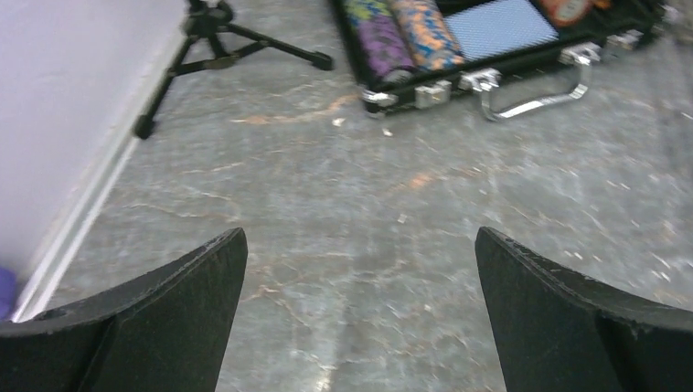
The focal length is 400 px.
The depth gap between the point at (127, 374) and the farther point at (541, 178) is 24.3 cm.
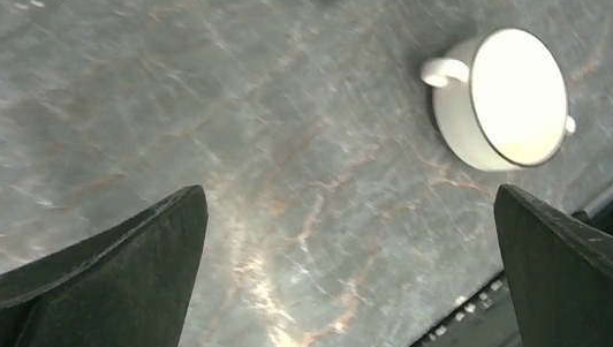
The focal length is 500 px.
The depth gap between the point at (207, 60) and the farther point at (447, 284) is 7.5 cm.
